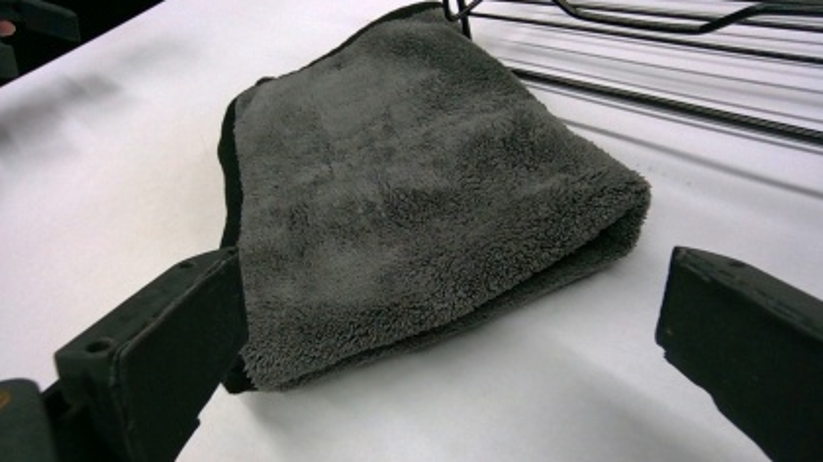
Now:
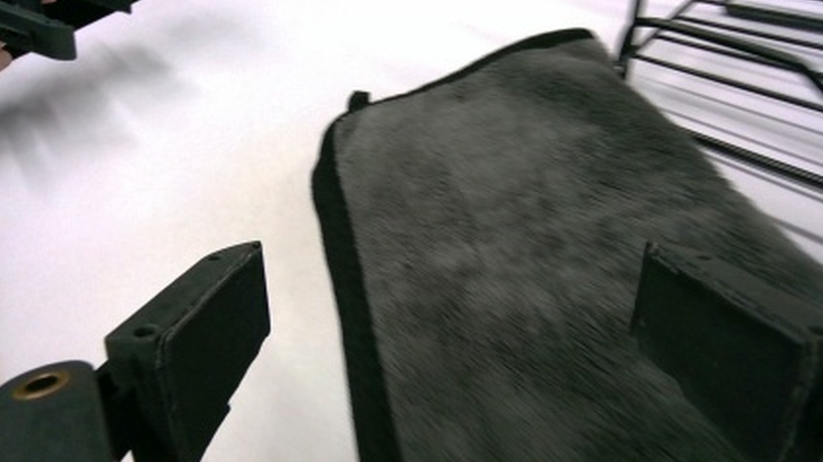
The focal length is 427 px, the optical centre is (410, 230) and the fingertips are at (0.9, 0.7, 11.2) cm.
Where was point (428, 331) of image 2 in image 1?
[280, 223]
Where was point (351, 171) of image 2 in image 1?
[243, 128]
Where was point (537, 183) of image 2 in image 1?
[384, 114]
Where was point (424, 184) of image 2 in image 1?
[297, 129]
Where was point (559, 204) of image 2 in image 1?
[398, 127]
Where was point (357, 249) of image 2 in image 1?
[241, 181]
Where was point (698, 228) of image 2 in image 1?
[491, 122]
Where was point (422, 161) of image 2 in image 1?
[298, 113]
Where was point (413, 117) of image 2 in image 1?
[298, 84]
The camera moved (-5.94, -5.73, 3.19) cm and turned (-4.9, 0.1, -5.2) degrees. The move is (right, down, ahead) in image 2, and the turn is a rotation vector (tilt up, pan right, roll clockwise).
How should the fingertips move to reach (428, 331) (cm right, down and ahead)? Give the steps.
Match in image 1: (280, 223)
Lens distortion: small
Corrected for the turn = (280, 223) rotated by (4.9, -0.1, 5.2) degrees = (281, 174)
Disparity in y = 174 - 331 = -157 px
Pixels from centre = 174 - 230 = -56 px
Depth = (focal length * move down - pixels from centre * move ahead) / disparity = (427 * (-5.73) - (-56) * 3.19) / (-157) = (-2446.71 - (-178.64)) / (-157) = -2268.07 / (-157) = 14.4 cm
Right of the camera = (x - centre x) * depth / focal length = (428 - 410) * 14.4 / 427 = 0.6 cm
Down from the camera = (y - centre y) * depth / focal length = (331 - 230) * 14.4 / 427 = 3.4 cm
From the fingertips = (right, down, depth) - fingertips = (0.6, 3.4, 14.4) - (0.9, 0.7, 11.2) = (-0.3, 2.7, 3.2) cm
Between the fingers? no
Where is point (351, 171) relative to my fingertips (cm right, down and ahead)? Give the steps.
Match in image 1: (243, 128)
Lens distortion: small
Corrected for the turn = (243, 128) rotated by (4.9, -0.1, 5.2) degrees = (250, 73)
Disparity in x = 250 - 351 = -101 px
Pixels from centre = 250 - 410 = -160 px
Depth = (focal length * move right - pixels from centre * move ahead) / disparity = (427 * (-5.94) - (-160) * 3.19) / (-101) = (-2536.38 - (-510.4)) / (-101) = -2025.98 / (-101) = 20.1 cm
Right of the camera = (x - centre x) * depth / focal length = (351 - 410) * 20.1 / 427 = -2.8 cm
Down from the camera = (y - centre y) * depth / focal length = (171 - 230) * 20.1 / 427 = -2.8 cm
From the fingertips = (right, down, depth) - fingertips = (-2.8, -2.8, 20.1) - (0.9, 0.7, 11.2) = (-3.7, -3.5, 8.9) cm
Between the fingers? no
